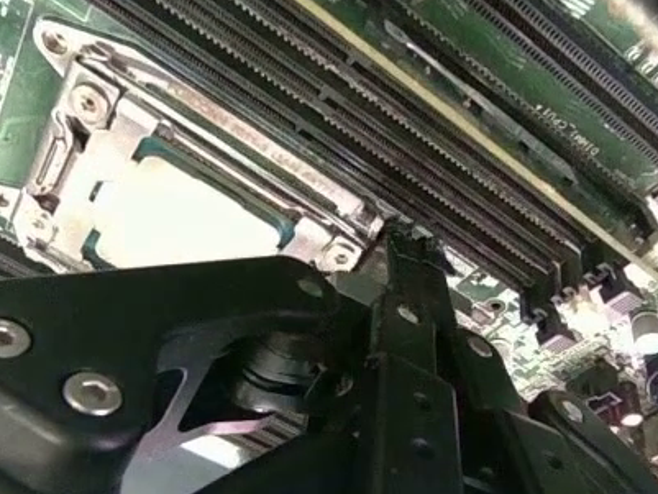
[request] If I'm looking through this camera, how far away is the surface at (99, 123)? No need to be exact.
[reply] roughly 15 centimeters
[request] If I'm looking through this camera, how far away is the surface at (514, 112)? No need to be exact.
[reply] roughly 14 centimeters
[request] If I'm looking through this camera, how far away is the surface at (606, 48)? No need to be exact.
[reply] roughly 13 centimeters
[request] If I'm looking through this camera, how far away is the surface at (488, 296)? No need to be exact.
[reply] roughly 18 centimeters
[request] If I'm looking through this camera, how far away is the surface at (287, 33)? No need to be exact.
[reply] roughly 14 centimeters
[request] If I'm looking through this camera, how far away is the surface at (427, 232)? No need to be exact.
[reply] roughly 16 centimeters
